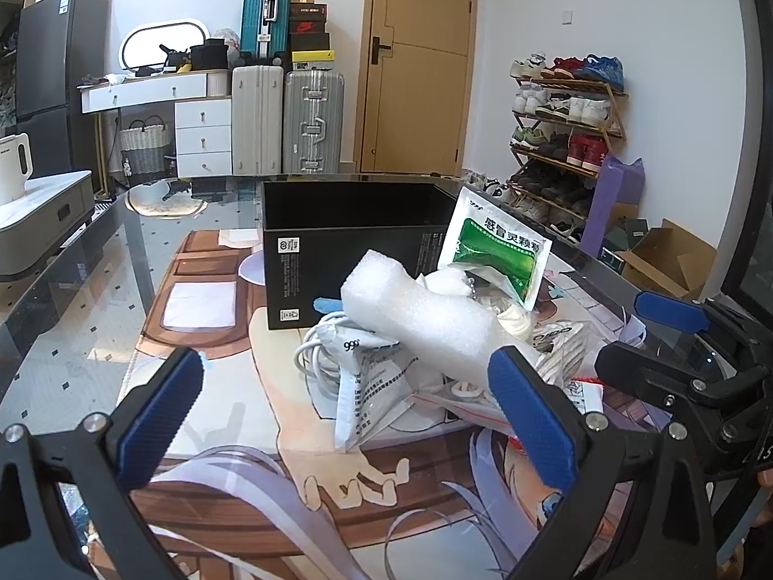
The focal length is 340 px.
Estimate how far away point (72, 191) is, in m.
0.898
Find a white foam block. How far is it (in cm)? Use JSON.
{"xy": [454, 335], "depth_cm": 12.8}
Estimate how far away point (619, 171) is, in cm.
107.3
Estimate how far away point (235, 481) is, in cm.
12.4
